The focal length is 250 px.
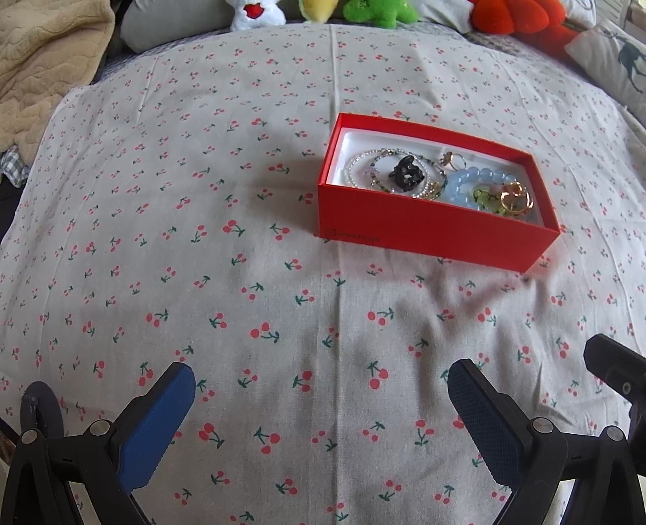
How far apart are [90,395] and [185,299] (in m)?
0.117

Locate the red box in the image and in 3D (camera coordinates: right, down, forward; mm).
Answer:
(434, 232), at (77, -26, 193)

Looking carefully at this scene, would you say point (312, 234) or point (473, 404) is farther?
point (312, 234)

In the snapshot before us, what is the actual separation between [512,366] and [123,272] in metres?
0.315

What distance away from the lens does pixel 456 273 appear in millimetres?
210

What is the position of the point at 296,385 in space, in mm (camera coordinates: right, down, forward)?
(-17, 71, 174)

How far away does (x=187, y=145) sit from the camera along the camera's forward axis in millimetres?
294

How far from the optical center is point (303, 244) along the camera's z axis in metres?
0.225

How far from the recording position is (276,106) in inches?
12.52

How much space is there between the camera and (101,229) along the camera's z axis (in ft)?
0.791

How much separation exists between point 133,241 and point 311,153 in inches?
7.41

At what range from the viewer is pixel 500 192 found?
19.6 cm

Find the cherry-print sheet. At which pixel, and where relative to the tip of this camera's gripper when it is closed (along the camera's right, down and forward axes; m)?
[250, 242], offset (-0.054, -0.056, 0.090)

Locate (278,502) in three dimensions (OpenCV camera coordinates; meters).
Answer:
(-0.026, 0.134, 0.133)

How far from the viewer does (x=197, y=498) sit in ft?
0.430

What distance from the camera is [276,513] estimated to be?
0.422 feet

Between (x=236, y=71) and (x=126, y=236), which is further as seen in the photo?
(x=236, y=71)

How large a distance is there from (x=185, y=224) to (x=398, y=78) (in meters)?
0.336

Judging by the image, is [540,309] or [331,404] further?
[540,309]
